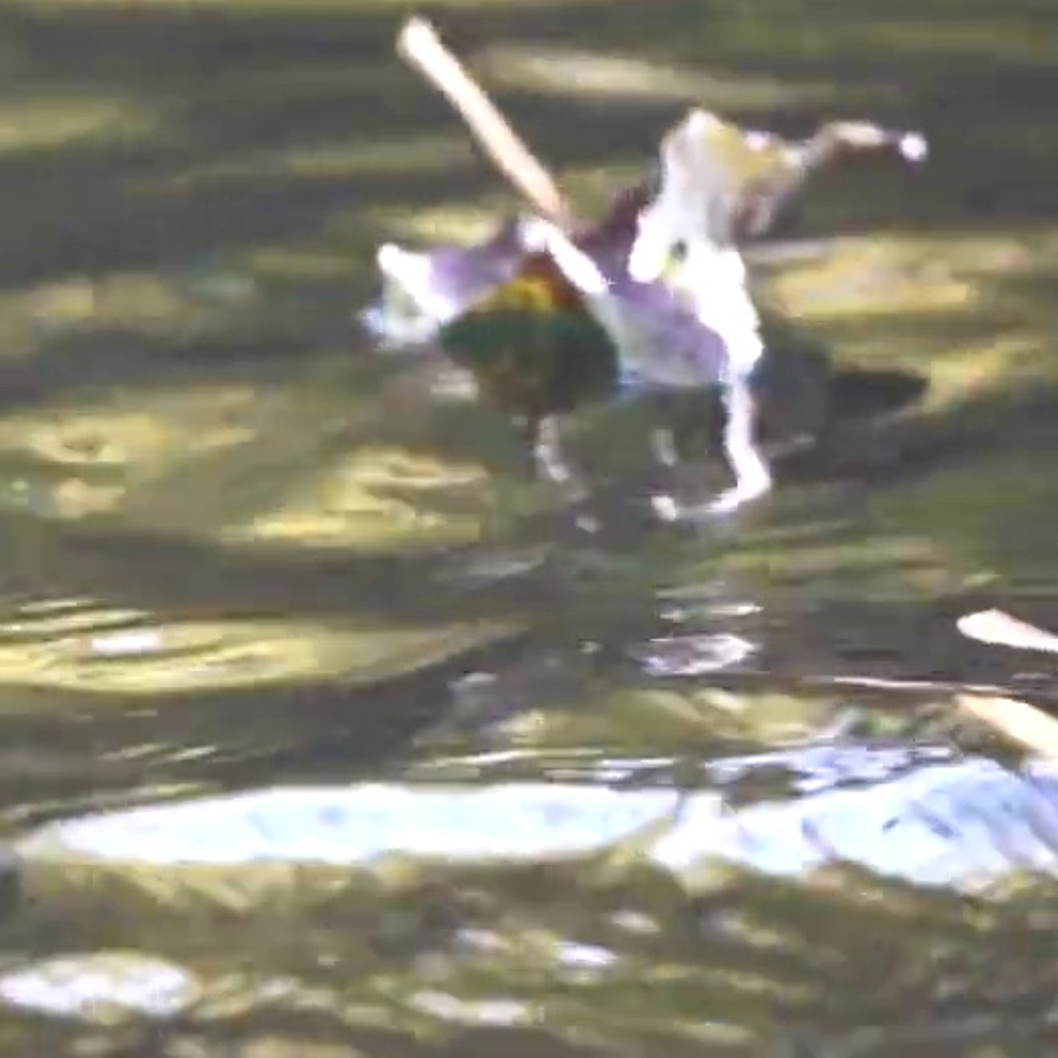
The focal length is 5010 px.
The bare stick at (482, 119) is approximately 0.9 cm in width.
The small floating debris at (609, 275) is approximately 12.8 cm in width.
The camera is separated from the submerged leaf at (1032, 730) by 95.1 cm.
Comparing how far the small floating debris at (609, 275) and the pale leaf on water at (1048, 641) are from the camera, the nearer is the pale leaf on water.
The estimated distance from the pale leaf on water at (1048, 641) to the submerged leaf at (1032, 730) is 4.7 cm.
